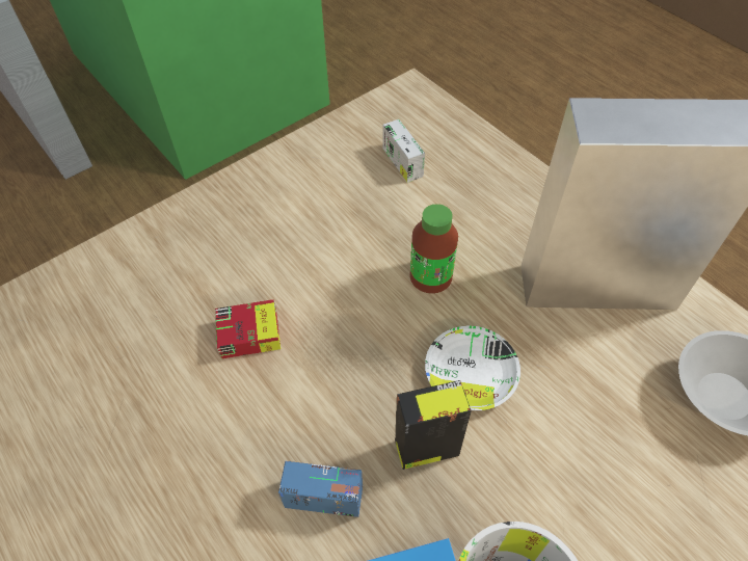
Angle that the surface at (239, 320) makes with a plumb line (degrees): 90
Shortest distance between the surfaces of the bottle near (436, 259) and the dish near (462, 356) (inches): 2.2
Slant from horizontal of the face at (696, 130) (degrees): 0
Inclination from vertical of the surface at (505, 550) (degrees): 3
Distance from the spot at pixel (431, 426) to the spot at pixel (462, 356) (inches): 5.7
